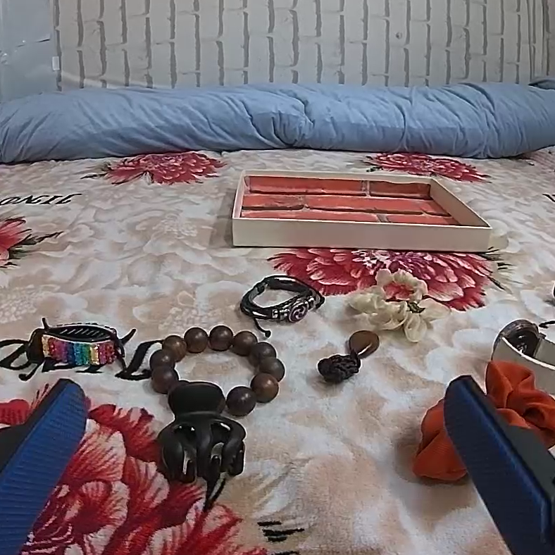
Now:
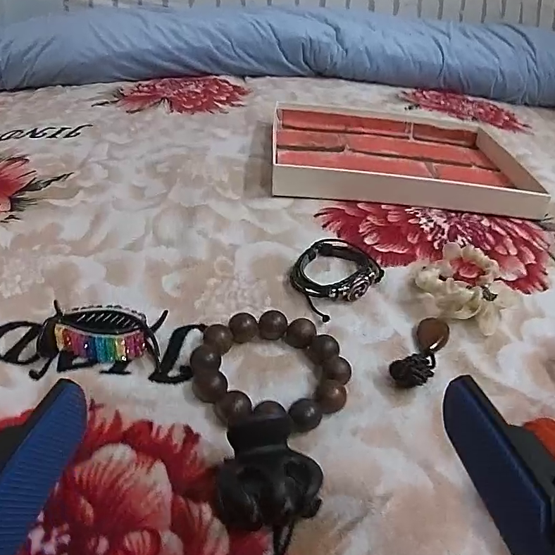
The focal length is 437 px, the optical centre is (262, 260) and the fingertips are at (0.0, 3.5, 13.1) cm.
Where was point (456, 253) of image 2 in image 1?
[388, 279]
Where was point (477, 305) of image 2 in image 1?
[403, 316]
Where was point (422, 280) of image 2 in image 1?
[355, 301]
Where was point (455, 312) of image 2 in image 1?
[384, 324]
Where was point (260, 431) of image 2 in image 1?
[196, 400]
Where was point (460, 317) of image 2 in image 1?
[389, 328]
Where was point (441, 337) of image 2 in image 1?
[369, 345]
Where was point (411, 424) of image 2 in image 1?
[336, 410]
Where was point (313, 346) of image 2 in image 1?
[253, 353]
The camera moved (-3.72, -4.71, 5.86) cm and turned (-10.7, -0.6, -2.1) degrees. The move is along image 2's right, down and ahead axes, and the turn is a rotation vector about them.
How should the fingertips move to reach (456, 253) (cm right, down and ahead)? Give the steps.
In image 1: (388, 279)
Lens distortion: too large to triangulate
Depth by eye ~ 33.4 cm
Right of the camera ~ 15.9 cm
Down from the camera ~ -0.5 cm
Offset = (right, down, depth) - fingertips = (15.9, -0.5, 33.4) - (0.0, 3.5, 13.1) = (15.9, -4.0, 20.3) cm
If I closed now, would that point be between the fingertips? no
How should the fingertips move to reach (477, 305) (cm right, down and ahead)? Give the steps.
In image 1: (403, 316)
Lens distortion: too large to triangulate
Depth by eye ~ 29.1 cm
Right of the camera ~ 15.8 cm
Down from the camera ~ 3.3 cm
Offset = (right, down, depth) - fingertips = (15.8, 3.3, 29.1) - (0.0, 3.5, 13.1) = (15.8, -0.2, 16.0) cm
If I closed now, would that point be between the fingertips? no
